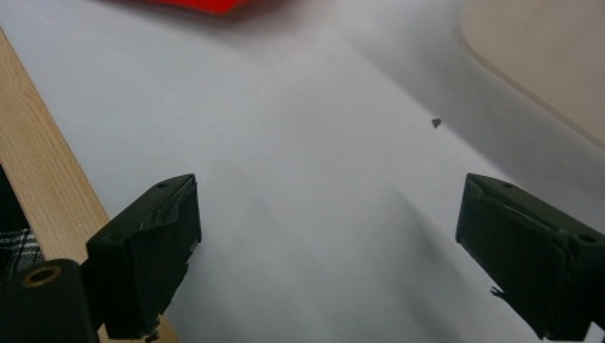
Is the spot at pixel (163, 233) at a shallower depth than the spot at pixel (383, 153)? Answer yes or no. -> yes
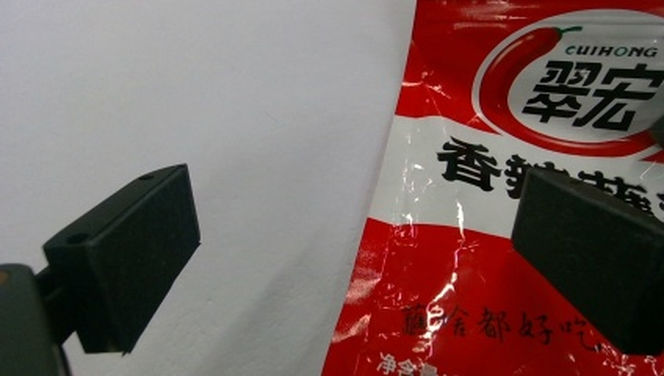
Is the spot at pixel (176, 159) at a shallower depth than the spot at pixel (451, 185)? Answer yes or no. -> no
